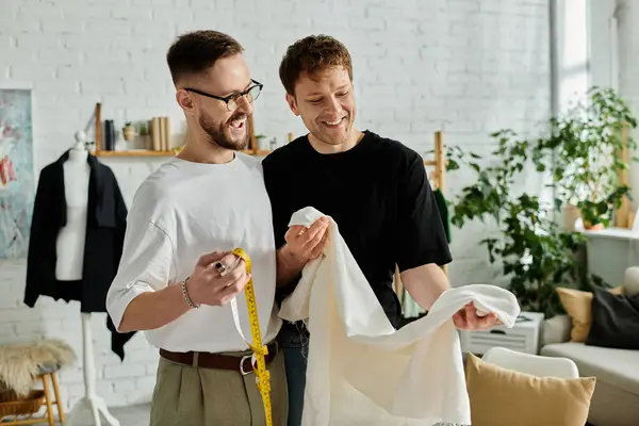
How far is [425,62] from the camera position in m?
5.74

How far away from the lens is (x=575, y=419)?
10.1 ft

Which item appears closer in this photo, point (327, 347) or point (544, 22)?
point (327, 347)

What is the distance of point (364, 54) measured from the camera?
559 cm

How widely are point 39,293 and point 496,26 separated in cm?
388

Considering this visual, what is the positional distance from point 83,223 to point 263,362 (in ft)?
9.76

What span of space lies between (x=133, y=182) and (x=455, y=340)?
3.79 m

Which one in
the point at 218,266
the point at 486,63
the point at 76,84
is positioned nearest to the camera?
the point at 218,266

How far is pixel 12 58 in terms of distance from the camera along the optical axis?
15.8 ft

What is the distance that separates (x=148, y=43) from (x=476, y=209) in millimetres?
2538

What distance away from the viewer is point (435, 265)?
193cm

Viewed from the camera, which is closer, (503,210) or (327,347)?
(327,347)

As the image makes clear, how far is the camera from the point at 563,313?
5387 millimetres

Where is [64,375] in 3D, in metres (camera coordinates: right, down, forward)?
(-1.67, 1.06, 4.99)

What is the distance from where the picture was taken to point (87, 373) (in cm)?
447

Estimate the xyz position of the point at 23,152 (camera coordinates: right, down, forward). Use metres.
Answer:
(-1.88, -0.38, 4.85)

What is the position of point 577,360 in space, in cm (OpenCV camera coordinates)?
(156, 89, 462)

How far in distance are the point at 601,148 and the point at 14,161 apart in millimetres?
4137

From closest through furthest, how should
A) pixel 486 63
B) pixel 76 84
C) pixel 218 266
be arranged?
pixel 218 266 → pixel 76 84 → pixel 486 63

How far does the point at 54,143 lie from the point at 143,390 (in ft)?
5.69

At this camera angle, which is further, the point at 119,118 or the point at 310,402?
the point at 119,118

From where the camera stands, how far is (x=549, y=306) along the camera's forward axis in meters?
5.50

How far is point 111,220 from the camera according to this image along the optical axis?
4.38 metres
